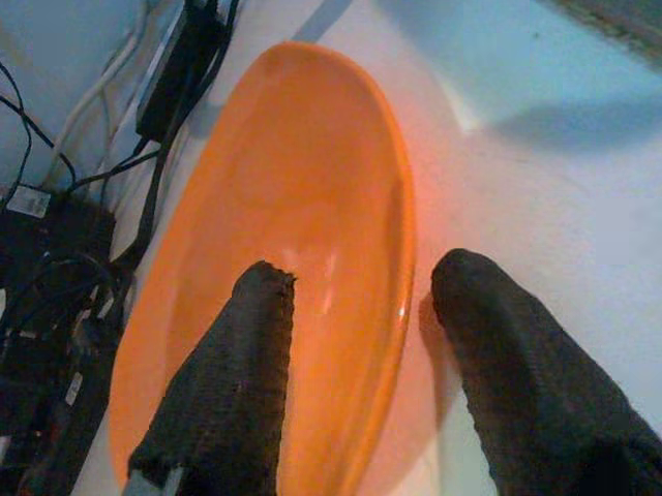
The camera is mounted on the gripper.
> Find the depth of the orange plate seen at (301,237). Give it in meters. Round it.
It's roughly 0.17 meters from the lens.
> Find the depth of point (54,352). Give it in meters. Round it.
It's roughly 0.33 meters from the lens.
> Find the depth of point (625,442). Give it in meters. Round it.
It's roughly 0.06 meters from the lens.
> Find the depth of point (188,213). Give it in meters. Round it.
It's roughly 0.24 meters from the lens.
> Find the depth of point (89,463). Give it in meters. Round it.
It's roughly 0.32 meters from the lens.
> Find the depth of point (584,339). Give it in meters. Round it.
It's roughly 0.08 meters from the lens.
